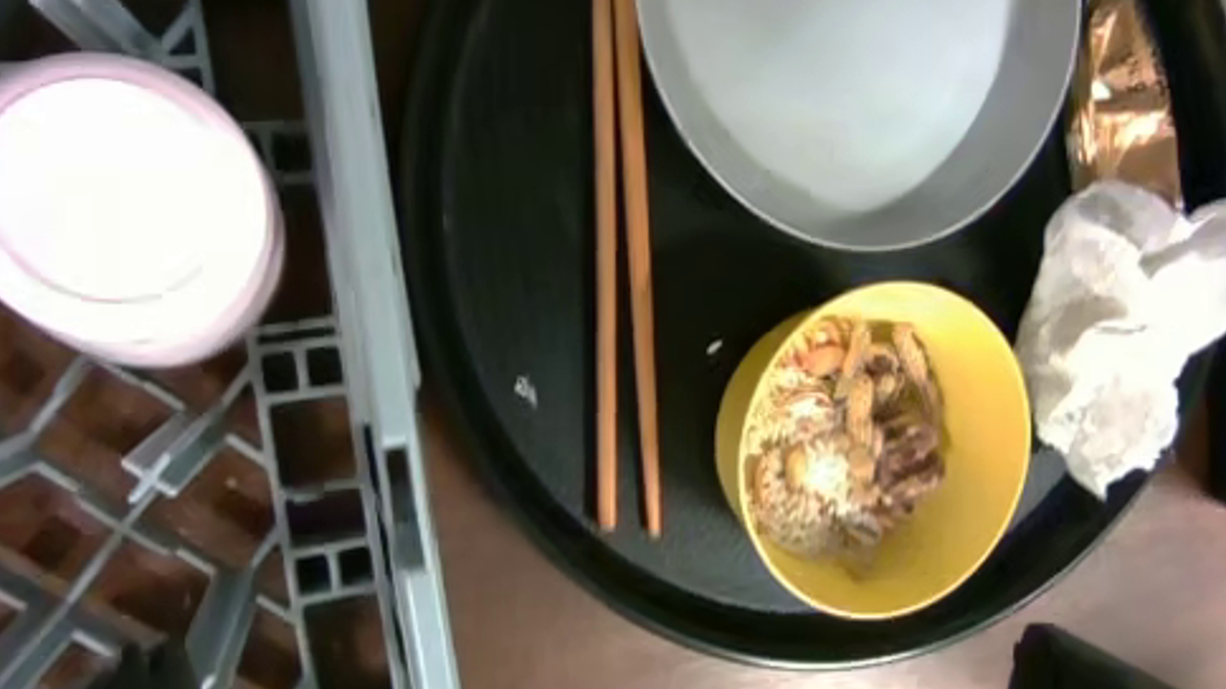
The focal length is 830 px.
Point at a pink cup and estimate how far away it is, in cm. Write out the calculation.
Location: (110, 206)
Edge pixels: (50, 336), (180, 78)
Size in the image = √((180 - 50)² + (336 - 78)²) = 289 px
Actual size ≈ 5.9 cm
Distance from the camera = focal length · actual size / size in the image = 830 · 5.9 / 289 = 16.9 cm
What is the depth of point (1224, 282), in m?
0.308
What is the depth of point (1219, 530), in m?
0.411
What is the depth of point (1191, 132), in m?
0.365
